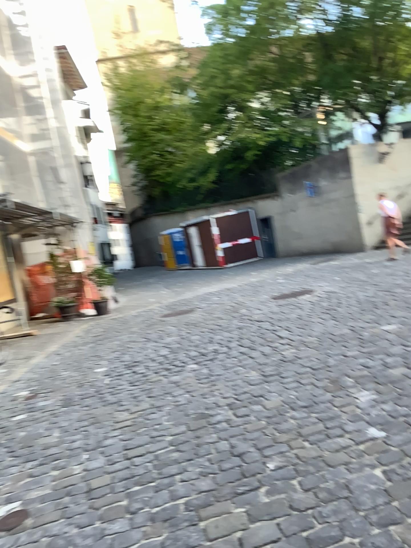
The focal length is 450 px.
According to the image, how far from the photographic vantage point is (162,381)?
433cm

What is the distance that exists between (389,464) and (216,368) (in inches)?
91.0

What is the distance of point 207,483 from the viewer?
7.91 ft

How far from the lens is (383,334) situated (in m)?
4.24

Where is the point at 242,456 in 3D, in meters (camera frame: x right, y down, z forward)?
(0.22, 1.08, 2.61)

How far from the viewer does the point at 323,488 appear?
215 centimetres

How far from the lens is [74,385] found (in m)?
4.83

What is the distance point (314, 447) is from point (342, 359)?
1.44 metres

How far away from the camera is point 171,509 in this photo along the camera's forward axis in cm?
226

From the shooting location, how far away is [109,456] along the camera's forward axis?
301cm

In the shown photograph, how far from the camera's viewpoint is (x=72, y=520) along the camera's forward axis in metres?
2.39

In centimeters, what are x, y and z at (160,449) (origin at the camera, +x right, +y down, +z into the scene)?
(-28, 117, 294)

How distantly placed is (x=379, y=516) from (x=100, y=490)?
1.53 meters

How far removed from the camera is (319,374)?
11.8ft

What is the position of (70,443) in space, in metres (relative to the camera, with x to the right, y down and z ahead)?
(-0.99, 1.29, 3.36)
